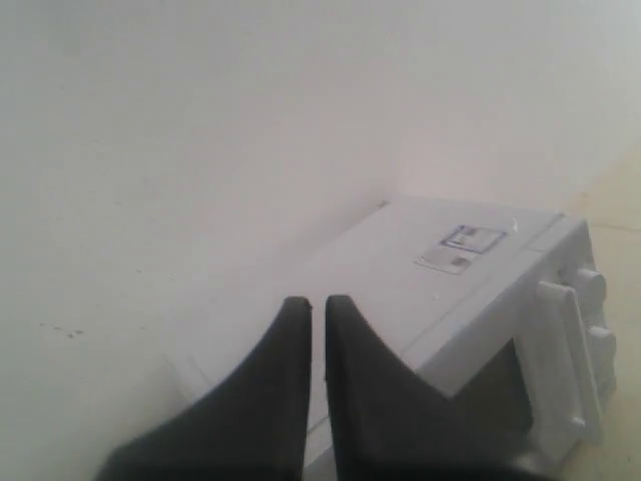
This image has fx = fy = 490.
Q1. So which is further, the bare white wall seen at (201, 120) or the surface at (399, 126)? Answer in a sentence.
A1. Of the bare white wall seen at (201, 120) and the surface at (399, 126), the one farther from the camera is the surface at (399, 126).

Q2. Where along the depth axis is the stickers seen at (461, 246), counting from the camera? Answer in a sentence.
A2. Along the camera's viewing axis, the stickers seen at (461, 246) is 23.4 inches out.

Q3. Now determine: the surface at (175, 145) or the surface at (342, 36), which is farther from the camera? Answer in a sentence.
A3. When the surface at (175, 145) and the surface at (342, 36) are compared by camera distance, the farther is the surface at (342, 36).

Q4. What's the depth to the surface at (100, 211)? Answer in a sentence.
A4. The camera is separated from the surface at (100, 211) by 23.2 inches.

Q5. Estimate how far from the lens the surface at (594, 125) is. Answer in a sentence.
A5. Looking through the camera, the surface at (594, 125) is about 43.6 inches away.

